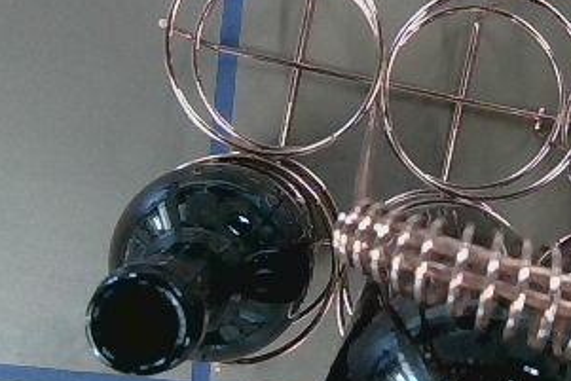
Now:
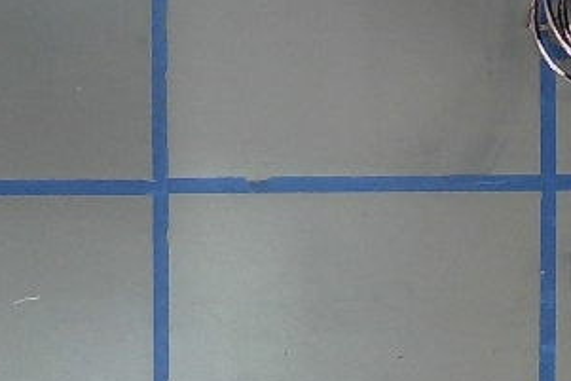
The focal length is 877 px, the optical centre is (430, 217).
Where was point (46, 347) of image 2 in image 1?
out of view
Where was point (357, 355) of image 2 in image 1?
out of view
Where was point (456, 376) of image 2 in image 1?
out of view
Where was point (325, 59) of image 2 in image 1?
out of view
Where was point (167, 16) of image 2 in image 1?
out of view
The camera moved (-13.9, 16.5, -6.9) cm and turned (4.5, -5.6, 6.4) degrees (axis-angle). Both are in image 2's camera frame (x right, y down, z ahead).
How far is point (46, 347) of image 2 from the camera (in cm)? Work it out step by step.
In image 1: out of view, so can't triangulate
Depth ~ 56.1 cm
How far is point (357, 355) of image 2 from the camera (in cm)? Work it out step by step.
In image 1: out of view, so can't triangulate
Depth ~ 55.3 cm
